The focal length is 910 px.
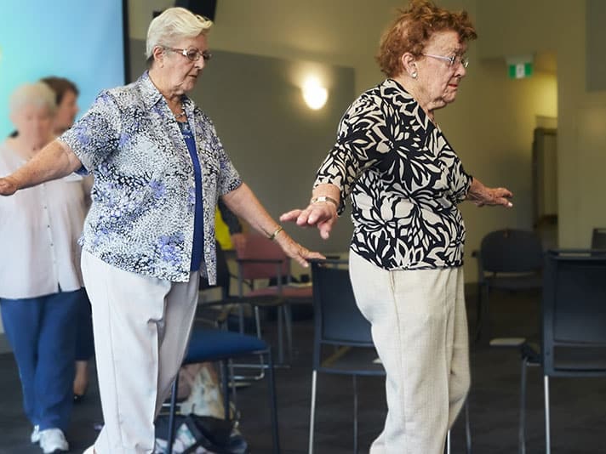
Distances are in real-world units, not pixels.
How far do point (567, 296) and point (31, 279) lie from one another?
244 cm

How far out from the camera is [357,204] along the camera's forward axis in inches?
96.4

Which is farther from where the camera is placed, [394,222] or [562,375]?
[562,375]

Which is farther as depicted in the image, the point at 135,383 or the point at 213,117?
the point at 213,117

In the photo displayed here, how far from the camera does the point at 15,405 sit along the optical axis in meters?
5.31

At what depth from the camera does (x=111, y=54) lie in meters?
7.63

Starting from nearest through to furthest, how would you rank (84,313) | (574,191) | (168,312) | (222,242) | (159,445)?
(168,312) < (159,445) < (84,313) < (222,242) < (574,191)

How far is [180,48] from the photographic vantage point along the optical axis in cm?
287

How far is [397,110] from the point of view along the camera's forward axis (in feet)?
7.78

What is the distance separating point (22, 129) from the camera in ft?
19.0

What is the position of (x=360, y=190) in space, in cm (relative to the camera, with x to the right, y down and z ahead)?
(15, -10, 243)

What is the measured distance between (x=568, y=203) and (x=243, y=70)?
4505mm

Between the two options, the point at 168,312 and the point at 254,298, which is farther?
the point at 254,298

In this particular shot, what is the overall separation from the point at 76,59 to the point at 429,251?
5.66 meters

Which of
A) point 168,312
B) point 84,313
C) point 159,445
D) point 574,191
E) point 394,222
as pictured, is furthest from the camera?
point 574,191

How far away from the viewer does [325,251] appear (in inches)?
375

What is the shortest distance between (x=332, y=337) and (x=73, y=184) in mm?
1677

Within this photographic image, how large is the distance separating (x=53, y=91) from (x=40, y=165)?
502 cm

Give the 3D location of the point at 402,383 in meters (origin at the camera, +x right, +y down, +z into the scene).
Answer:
(0.26, 0.42, 2.41)

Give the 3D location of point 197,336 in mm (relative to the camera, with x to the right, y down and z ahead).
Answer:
(-439, 457, 3819)

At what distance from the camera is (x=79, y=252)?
4.49 meters

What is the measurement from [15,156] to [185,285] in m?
1.96

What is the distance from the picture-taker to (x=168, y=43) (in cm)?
287
